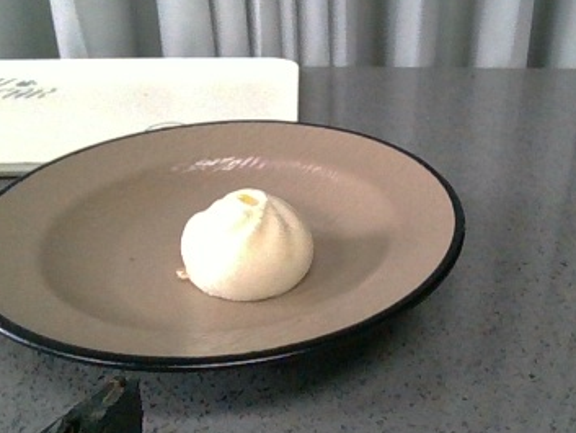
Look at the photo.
Prompt: How much space is there between your fingertips and the plate near x=67, y=260?
A) 137 millimetres B) 243 millimetres
Response: B) 243 millimetres

